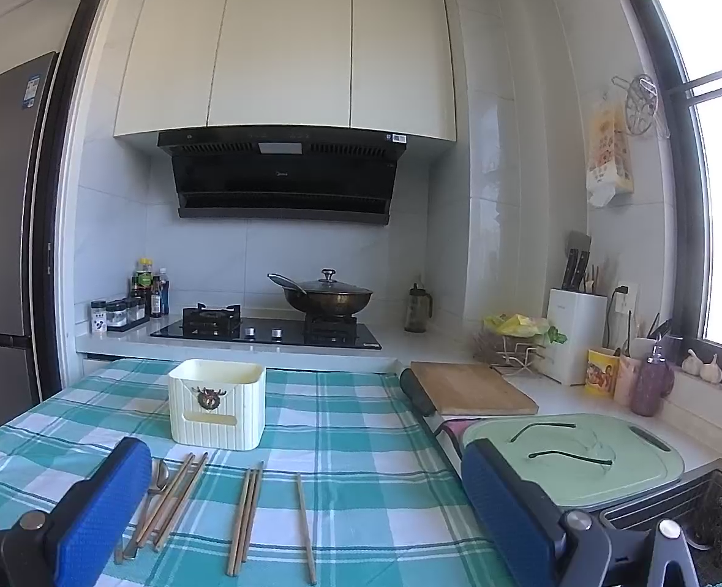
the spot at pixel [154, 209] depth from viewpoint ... 1.499 m.
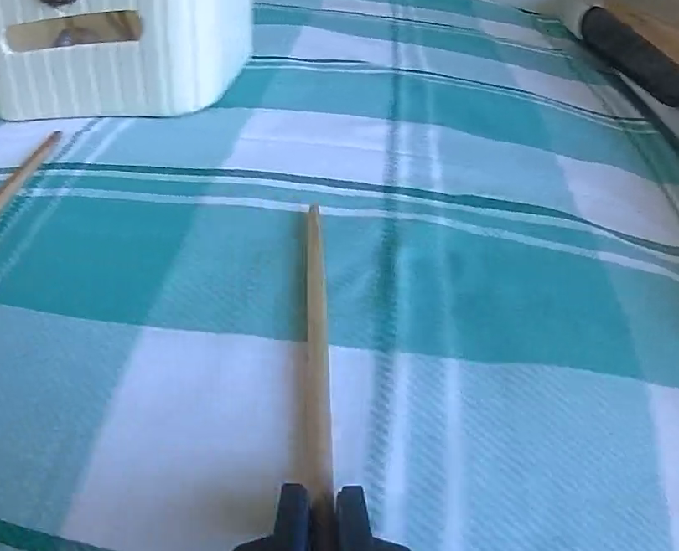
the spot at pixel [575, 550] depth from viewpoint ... 0.118 m.
